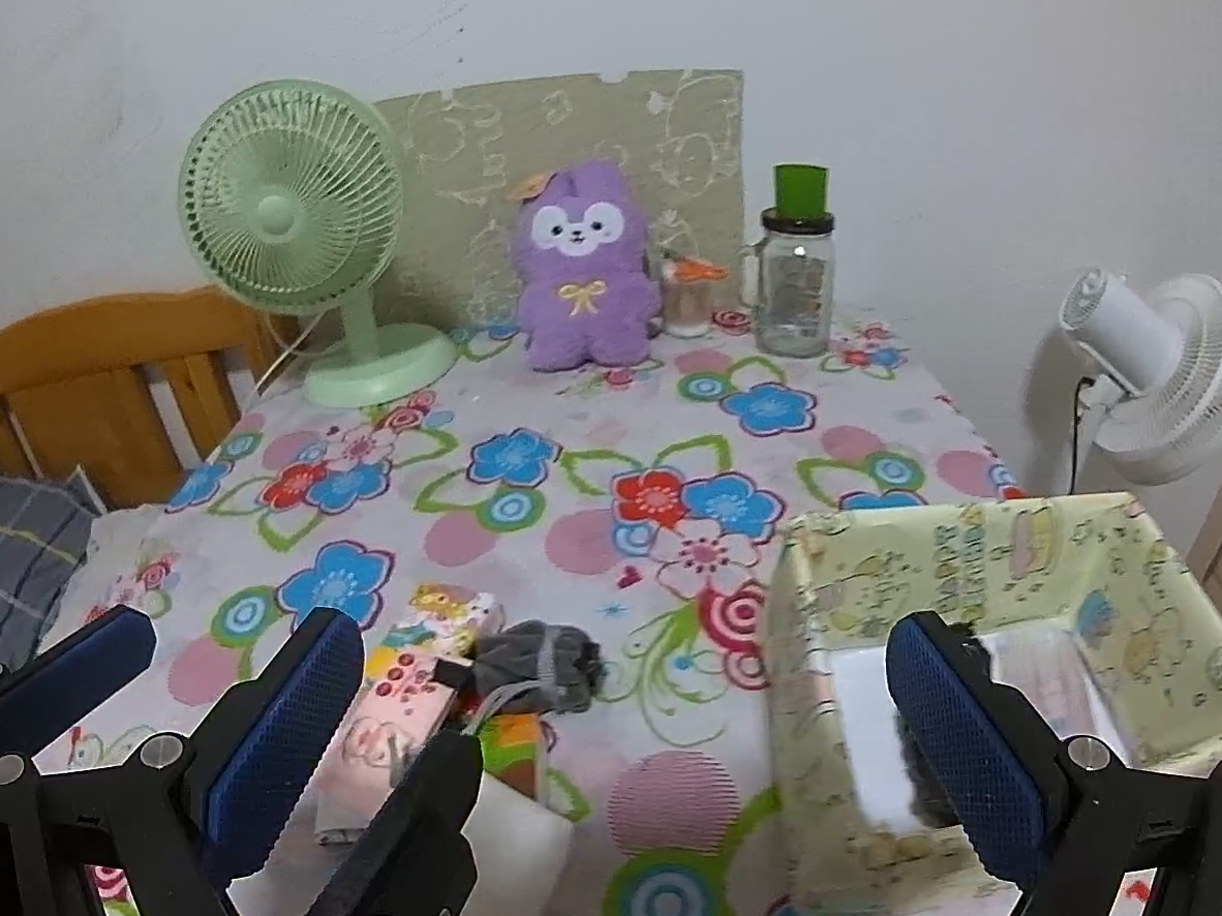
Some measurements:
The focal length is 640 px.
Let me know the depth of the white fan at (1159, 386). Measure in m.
0.572 m
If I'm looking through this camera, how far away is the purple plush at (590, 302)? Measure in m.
0.605 m
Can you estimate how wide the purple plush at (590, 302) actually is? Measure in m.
0.130 m
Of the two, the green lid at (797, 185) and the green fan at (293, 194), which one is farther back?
the green lid
